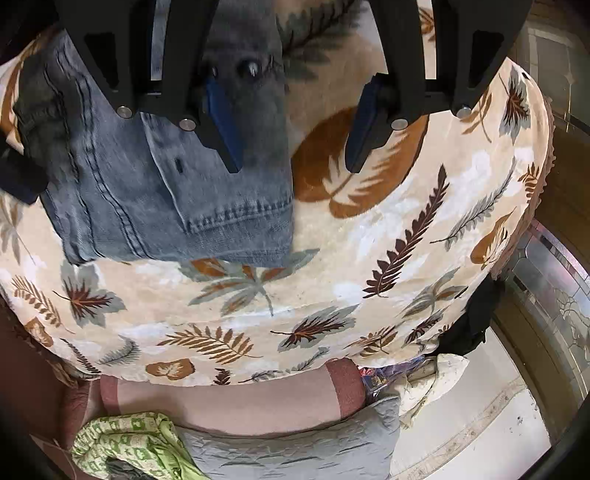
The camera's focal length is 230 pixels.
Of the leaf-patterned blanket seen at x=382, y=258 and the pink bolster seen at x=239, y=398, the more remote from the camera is the pink bolster.
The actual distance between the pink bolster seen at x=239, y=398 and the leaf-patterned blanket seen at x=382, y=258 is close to 49.4 cm.
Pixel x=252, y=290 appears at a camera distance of 26.8 cm.
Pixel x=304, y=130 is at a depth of 16.8 cm.
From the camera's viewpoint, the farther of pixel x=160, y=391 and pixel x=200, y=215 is pixel x=160, y=391.
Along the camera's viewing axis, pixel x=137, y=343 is 28.5 cm out.
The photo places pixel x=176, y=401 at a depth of 38.9 cm.
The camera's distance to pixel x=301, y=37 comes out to 12.4 cm.
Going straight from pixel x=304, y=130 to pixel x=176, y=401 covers 65.0 cm.
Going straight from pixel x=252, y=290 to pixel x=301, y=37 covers 26.7 cm.
